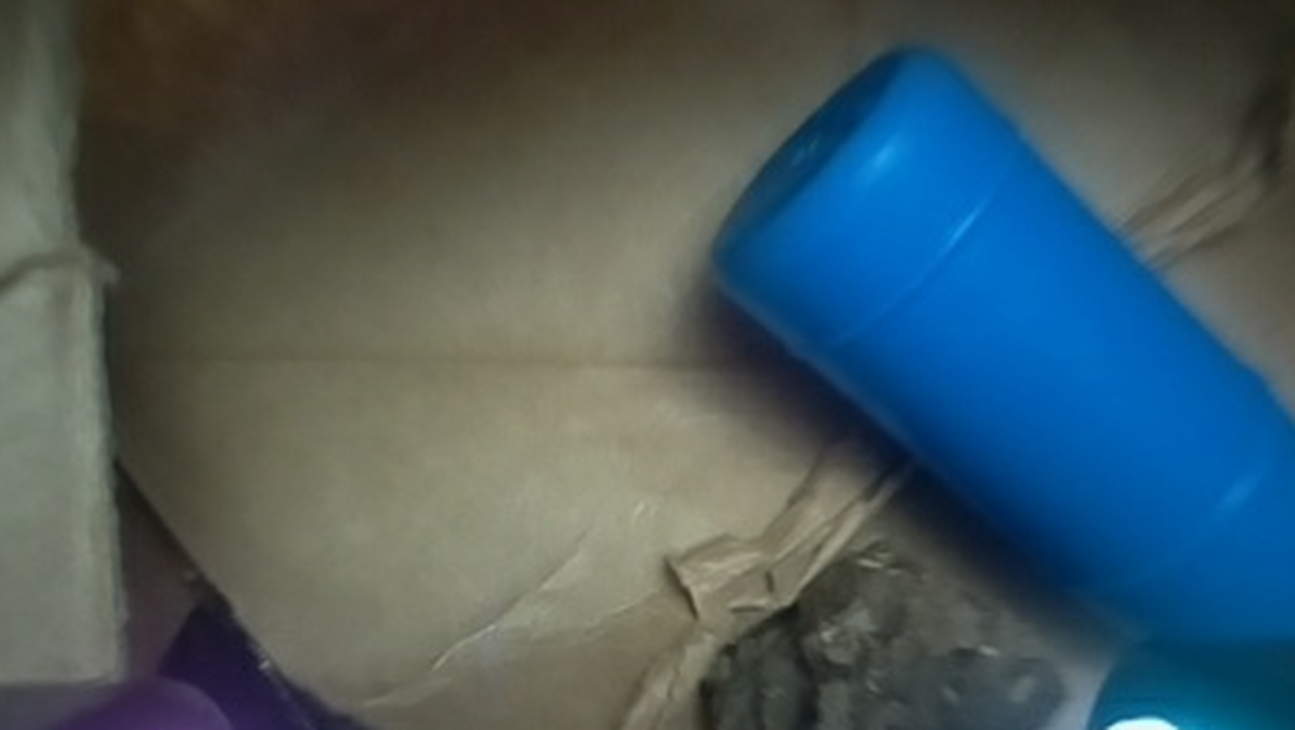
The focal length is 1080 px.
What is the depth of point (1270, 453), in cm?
10.9
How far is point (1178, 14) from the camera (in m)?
0.140
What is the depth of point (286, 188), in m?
0.137
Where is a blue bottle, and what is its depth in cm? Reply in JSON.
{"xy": [904, 243], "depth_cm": 10.7}
